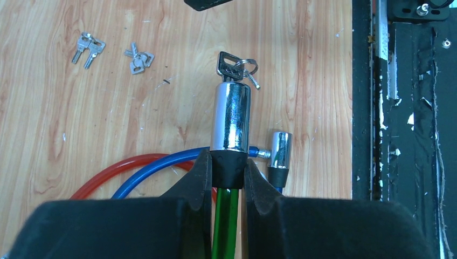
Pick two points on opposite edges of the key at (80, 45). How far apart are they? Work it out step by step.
Actual size ≈ 4.3 cm
Edges: (71, 62), (88, 33)
Apparent size = √((88 - 71)² + (62 - 33)²) = 34 px
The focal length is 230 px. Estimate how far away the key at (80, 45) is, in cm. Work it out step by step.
Depth = focal length × actual size / apparent size = 230 × 4.3 / 34 = 29.1 cm
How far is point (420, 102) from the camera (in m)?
0.278
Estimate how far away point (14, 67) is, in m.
0.302
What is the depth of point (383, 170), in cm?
27.0
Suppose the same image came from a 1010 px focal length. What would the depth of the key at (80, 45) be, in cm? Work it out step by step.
Depth = focal length × actual size / apparent size = 1010 × 4.3 / 34 = 127.7 cm
